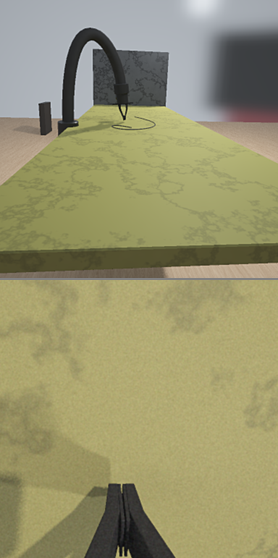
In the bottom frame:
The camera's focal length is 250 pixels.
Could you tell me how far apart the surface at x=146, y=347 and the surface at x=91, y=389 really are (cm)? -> 3.0 cm
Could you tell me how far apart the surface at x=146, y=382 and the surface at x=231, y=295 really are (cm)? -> 4.9 cm
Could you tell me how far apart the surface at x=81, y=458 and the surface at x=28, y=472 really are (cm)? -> 2.8 cm
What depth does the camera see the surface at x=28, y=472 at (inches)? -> 4.6 in
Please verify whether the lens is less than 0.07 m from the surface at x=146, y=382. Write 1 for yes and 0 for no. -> 0
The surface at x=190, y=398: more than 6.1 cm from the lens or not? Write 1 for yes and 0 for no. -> 1
